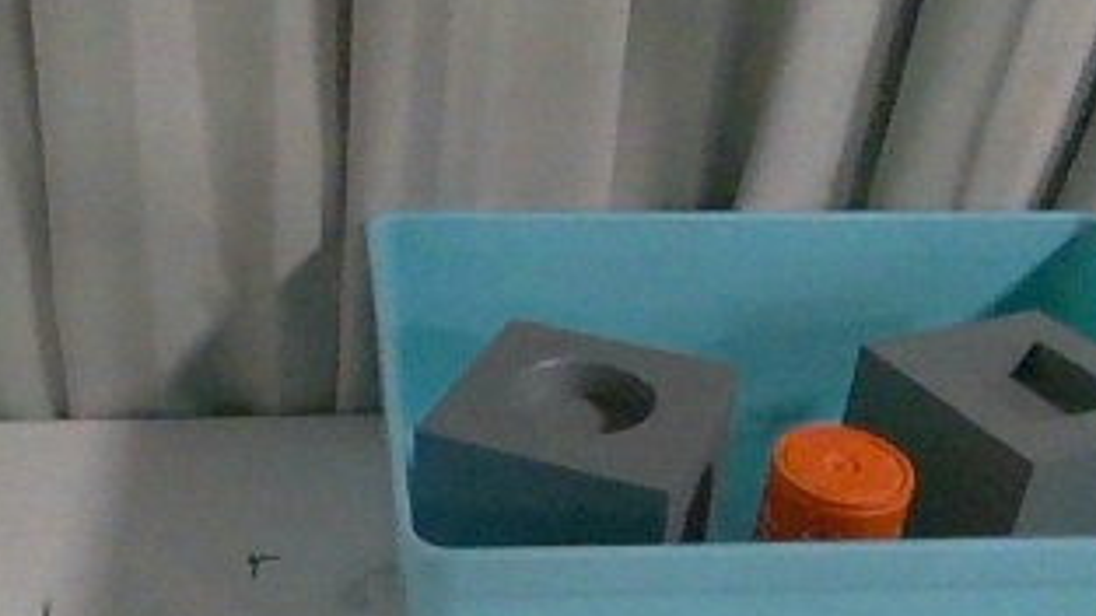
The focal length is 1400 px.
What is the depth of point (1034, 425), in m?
0.478
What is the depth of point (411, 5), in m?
0.517
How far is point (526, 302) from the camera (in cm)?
59.1
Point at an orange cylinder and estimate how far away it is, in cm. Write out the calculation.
Pixel: (835, 481)
Opposite edges: (768, 481), (915, 481)
Span in the image = 915 - 768 = 147 px
Physical span ≈ 4.6 cm
Distance from the camera = focal length · physical span / span in the image = 1400 · 4.6 / 147 = 43.8 cm
